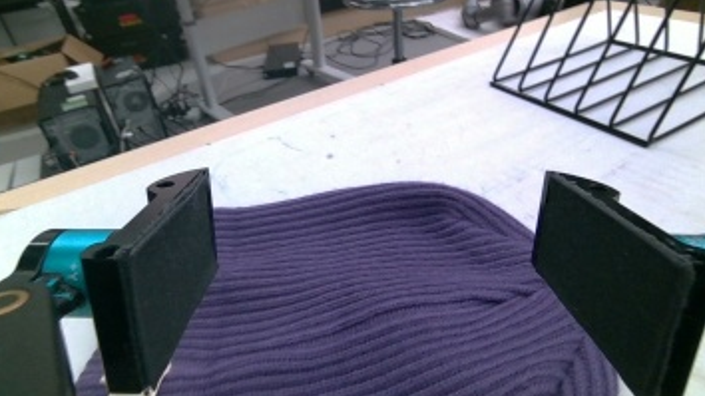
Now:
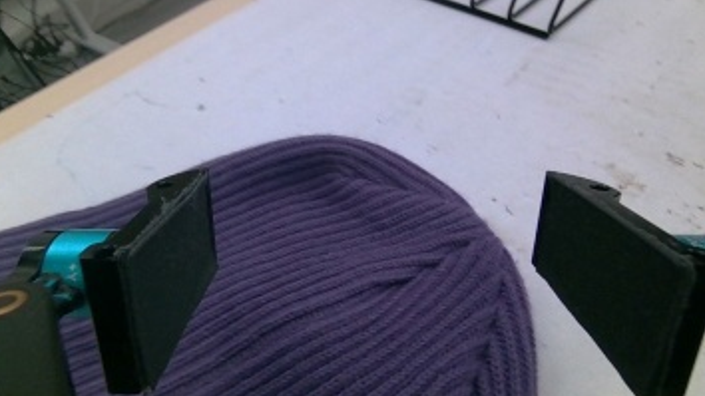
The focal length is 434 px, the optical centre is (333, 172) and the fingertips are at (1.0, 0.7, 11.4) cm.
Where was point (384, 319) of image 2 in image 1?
[480, 323]
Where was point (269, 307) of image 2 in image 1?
[383, 297]
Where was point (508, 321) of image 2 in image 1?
[593, 350]
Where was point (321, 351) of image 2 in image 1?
[425, 334]
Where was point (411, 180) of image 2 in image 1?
[511, 229]
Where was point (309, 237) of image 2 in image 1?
[418, 259]
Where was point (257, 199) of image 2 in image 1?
[375, 224]
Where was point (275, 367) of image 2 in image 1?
[386, 340]
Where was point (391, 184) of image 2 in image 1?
[493, 229]
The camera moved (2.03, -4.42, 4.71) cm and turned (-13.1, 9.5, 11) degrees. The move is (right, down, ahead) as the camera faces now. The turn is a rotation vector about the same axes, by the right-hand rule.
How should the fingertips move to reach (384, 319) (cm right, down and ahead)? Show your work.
Match in image 1: (480, 323)
Lens distortion: small
Without the rotation = (480, 323) rotated by (13.1, -9.5, -11) degrees = (414, 193)
Parallax in y = 193 - 319 = -126 px
Pixels from centre = 193 - 172 = 21 px
Depth = (focal length * move down - pixels from centre * move ahead) / parallax = (434 * (-4.42) - 21 * 4.71) / (-126) = (-1918.28 - 98.91) / (-126) = -2017.19 / (-126) = 16.0 cm
Right of the camera = (x - centre x) * depth / focal length = (384 - 333) * 16.0 / 434 = 1.9 cm
Down from the camera = (y - centre y) * depth / focal length = (319 - 172) * 16.0 / 434 = 5.4 cm
From the fingertips = (right, down, depth) - fingertips = (1.9, 5.4, 16.0) - (1.0, 0.7, 11.4) = (0.9, 4.7, 4.6) cm
Would closing now pinch that exact spot? no
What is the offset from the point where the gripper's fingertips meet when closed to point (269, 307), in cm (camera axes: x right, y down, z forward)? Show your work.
Match in image 1: (383, 297)
Lens distortion: small
Without the rotation = (383, 297) rotated by (13.1, -9.5, -11) degrees = (323, 190)
Parallax in y = 190 - 307 = -117 px
Pixels from centre = 190 - 172 = 18 px
Depth = (focal length * move down - pixels from centre * move ahead) / parallax = (434 * (-4.42) - 18 * 4.71) / (-117) = (-1918.28 - 84.78) / (-117) = -2003.06 / (-117) = 17.1 cm
Right of the camera = (x - centre x) * depth / focal length = (269 - 333) * 17.1 / 434 = -2.5 cm
Down from the camera = (y - centre y) * depth / focal length = (307 - 172) * 17.1 / 434 = 5.3 cm
From the fingertips = (right, down, depth) - fingertips = (-2.5, 5.3, 17.1) - (1.0, 0.7, 11.4) = (-3.5, 4.6, 5.7) cm
Would closing now pinch that exact spot? no
